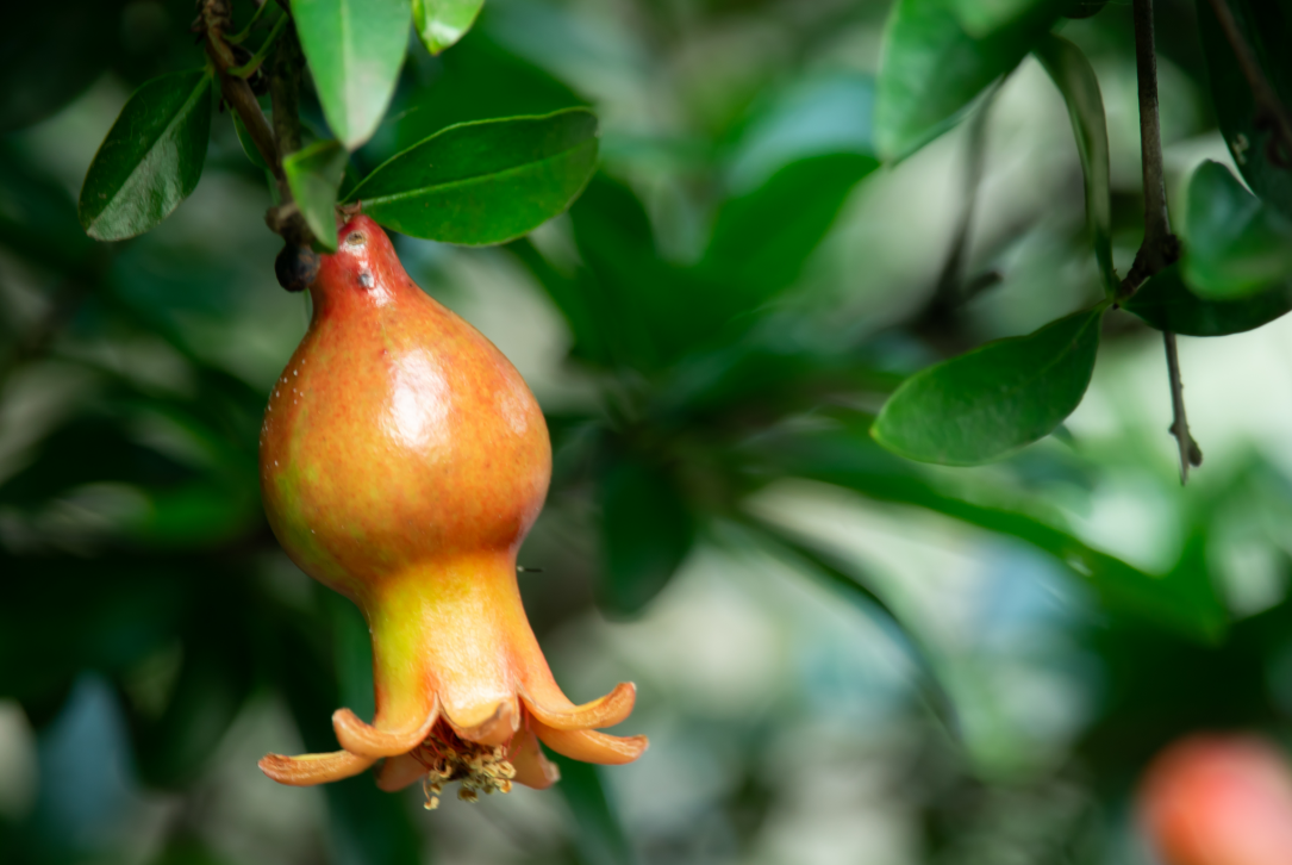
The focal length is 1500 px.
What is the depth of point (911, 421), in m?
0.171
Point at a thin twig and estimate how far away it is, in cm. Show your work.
Pixel: (1179, 412)
Edge pixels: (1167, 331), (1187, 481)
Size in pixels = √((1187 − 1167)² + (481 − 331)²) = 151 px
True size ≈ 1.8 cm
Distance from the camera = focal length × true size / size in pixels = 1500 × 1.8 / 151 = 17.9 cm
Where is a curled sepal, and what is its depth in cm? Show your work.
Pixel: (313, 767)
Edge pixels: (260, 770), (376, 760)
Size in pixels = √((376 − 260)² + (770 − 760)²) = 116 px
True size ≈ 1.3 cm
Distance from the camera = focal length × true size / size in pixels = 1500 × 1.3 / 116 = 16.8 cm
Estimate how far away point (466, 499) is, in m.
0.162
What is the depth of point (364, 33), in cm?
14.6
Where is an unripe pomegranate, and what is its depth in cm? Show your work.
Pixel: (420, 531)
Edge pixels: (348, 226), (487, 790)
Size in pixels = √((487 − 348)² + (790 − 226)²) = 581 px
True size ≈ 6.4 cm
Distance from the camera = focal length × true size / size in pixels = 1500 × 6.4 / 581 = 16.5 cm
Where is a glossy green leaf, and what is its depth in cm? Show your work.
Pixel: (1087, 139)
Edge pixels: (1061, 36), (1115, 292)
Size in pixels = √((1115 − 1061)² + (292 − 36)²) = 262 px
True size ≈ 3.1 cm
Distance from the camera = focal length × true size / size in pixels = 1500 × 3.1 / 262 = 17.7 cm
